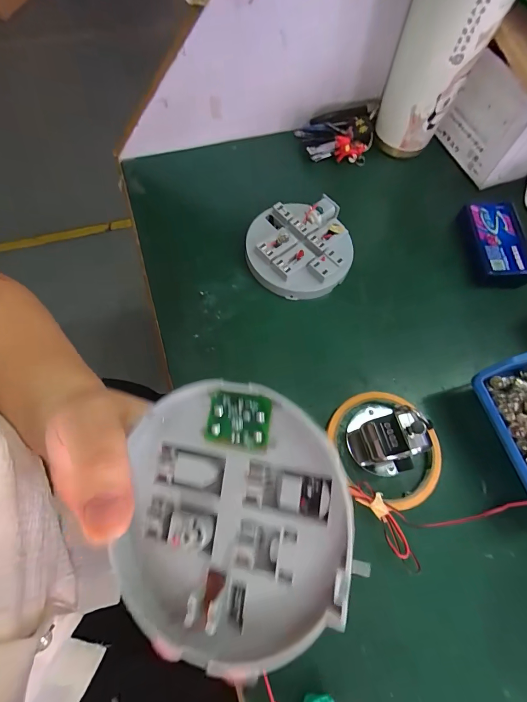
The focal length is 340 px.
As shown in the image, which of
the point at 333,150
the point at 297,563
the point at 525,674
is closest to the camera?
the point at 297,563

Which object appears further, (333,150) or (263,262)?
(333,150)

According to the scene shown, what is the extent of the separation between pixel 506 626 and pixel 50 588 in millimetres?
326

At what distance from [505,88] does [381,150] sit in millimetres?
123

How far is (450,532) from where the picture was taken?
0.830 feet

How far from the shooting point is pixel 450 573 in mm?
241

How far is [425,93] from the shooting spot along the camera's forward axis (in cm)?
33.5

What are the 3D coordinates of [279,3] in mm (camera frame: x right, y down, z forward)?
(14, -304, 295)

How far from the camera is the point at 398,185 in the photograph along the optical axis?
1.392 ft

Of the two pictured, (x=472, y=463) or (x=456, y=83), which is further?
(x=456, y=83)

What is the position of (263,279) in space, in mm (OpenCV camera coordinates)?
(0, -68, 319)

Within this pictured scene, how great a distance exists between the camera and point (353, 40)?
1.133 ft

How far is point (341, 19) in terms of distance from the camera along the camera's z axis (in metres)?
0.326

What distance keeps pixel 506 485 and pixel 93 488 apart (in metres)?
0.297

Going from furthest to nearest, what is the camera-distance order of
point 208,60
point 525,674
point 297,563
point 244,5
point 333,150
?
point 333,150, point 208,60, point 244,5, point 525,674, point 297,563

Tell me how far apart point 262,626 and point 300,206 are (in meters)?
0.334

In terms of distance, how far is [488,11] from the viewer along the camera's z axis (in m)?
0.273

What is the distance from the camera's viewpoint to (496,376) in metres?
0.253

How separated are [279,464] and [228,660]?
7.3 cm

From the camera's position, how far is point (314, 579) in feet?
0.430

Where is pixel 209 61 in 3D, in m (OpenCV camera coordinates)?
(-0.050, -0.272, 0.316)

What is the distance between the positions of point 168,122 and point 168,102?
21 mm

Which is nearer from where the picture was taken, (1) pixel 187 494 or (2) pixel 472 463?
(1) pixel 187 494
